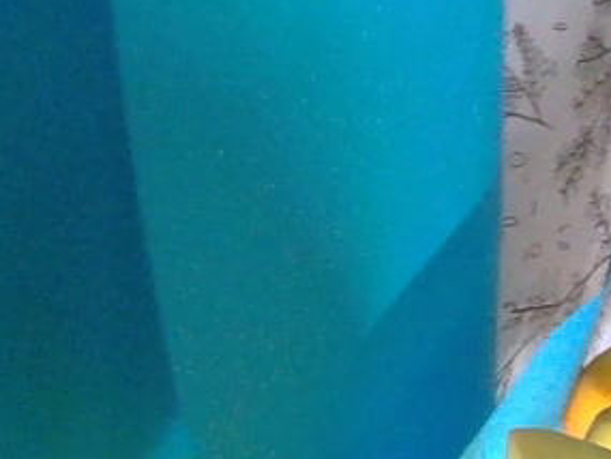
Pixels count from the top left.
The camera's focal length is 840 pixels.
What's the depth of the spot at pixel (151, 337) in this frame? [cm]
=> 9.2 cm.
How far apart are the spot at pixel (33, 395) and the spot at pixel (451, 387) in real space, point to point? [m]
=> 0.077 m.
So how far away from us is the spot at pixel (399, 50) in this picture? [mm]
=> 112 mm.
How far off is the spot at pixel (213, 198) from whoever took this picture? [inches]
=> 3.6 in.
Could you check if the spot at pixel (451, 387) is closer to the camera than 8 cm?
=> No.
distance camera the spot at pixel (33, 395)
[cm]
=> 8.6 cm.
